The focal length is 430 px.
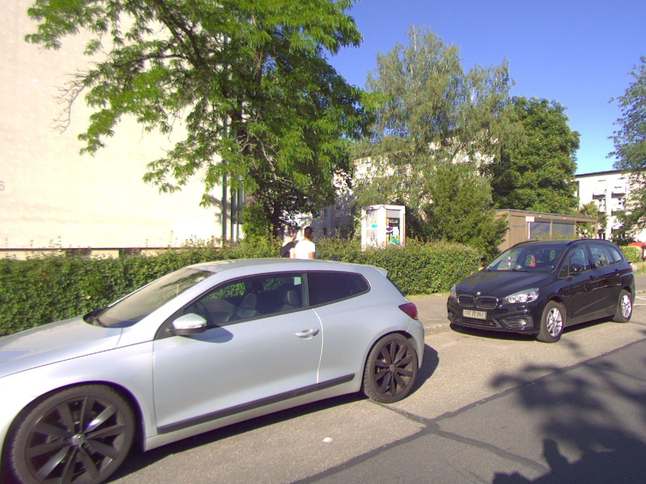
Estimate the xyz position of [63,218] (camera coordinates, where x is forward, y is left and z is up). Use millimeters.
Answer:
(15952, 8950, 791)

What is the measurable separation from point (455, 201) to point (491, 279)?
15.9 metres

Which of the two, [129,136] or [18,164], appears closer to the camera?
[18,164]

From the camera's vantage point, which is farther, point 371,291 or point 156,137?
point 156,137

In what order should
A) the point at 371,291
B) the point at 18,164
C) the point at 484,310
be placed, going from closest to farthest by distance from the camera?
the point at 371,291 → the point at 484,310 → the point at 18,164

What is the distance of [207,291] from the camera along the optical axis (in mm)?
3490

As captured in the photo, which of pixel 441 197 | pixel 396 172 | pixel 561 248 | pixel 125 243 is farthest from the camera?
pixel 396 172

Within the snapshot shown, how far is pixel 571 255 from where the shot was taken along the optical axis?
783 centimetres

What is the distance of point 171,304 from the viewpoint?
3.27 meters

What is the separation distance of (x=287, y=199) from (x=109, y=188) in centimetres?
3141

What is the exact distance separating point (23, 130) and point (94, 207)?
3.09 meters

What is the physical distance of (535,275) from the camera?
6.76 m

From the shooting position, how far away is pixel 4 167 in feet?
49.4

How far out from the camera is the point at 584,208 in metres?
44.1

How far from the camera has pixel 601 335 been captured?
22.6 feet

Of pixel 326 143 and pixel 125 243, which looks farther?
pixel 125 243

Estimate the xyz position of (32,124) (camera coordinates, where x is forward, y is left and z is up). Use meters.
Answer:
(15.44, 9.64, 3.78)

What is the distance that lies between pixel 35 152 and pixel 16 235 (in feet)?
8.95

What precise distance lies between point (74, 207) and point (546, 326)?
15712 millimetres

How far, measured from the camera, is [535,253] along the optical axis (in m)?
8.49

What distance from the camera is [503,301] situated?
6.54 metres

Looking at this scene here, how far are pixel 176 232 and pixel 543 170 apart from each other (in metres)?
27.9

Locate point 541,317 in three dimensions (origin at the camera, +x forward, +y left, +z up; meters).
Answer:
(6.38, -3.35, -1.12)
